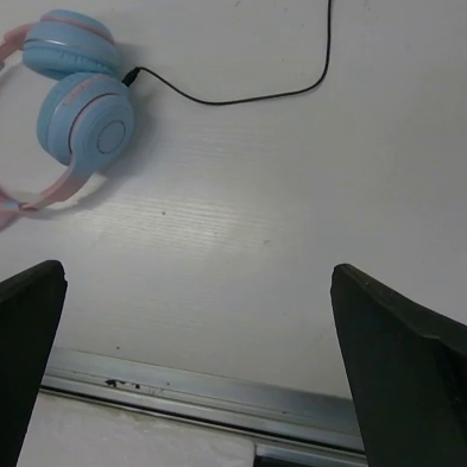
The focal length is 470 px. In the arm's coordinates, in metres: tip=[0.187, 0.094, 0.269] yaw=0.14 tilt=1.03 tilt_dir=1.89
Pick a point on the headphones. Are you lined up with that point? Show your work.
Headphones: at (86, 121)
Going straight down, the gripper lands at: (292, 276)
Error right in the picture ≈ -0.158 m
Error up in the picture ≈ 0.125 m
Picture right, in the arm's axes = (cos(yaw), sin(yaw)) = (cos(0.14), sin(0.14)) = (0.990, 0.140)
Picture up, in the arm's axes = (-sin(yaw), cos(yaw)) = (-0.140, 0.990)
Move = error right * picture right + error up * picture up = -0.158 * (0.990, 0.140) + 0.125 * (-0.140, 0.990) = (-0.174, 0.102) m
Target = tip + move = (0.187, 0.094) + (-0.174, 0.102) = (0.013, 0.196) m
Distance to move = sqrt((-0.174)^2 + 0.102^2) = 0.202 m
Lined up (within 0.02 m)? 0.202 >= 0.02, so no
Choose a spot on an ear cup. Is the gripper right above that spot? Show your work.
Ear cup: at (58, 49)
Going straight down, the gripper lands at: (292, 276)
Error right in the picture ≈ -0.183 m
Error up in the picture ≈ 0.188 m
Picture right, in the arm's axes = (cos(yaw), sin(yaw)) = (cos(0.14), sin(0.14)) = (0.990, 0.140)
Picture up, in the arm's axes = (-sin(yaw), cos(yaw)) = (-0.140, 0.990)
Move = error right * picture right + error up * picture up = -0.183 * (0.990, 0.140) + 0.188 * (-0.140, 0.990) = (-0.207, 0.161) m
Target = tip + move = (0.187, 0.094) + (-0.207, 0.161) = (-0.020, 0.255) m
Distance to move = sqrt((-0.207)^2 + 0.161^2) = 0.262 m
Lined up (within 0.02 m)? 0.262 >= 0.02, so no
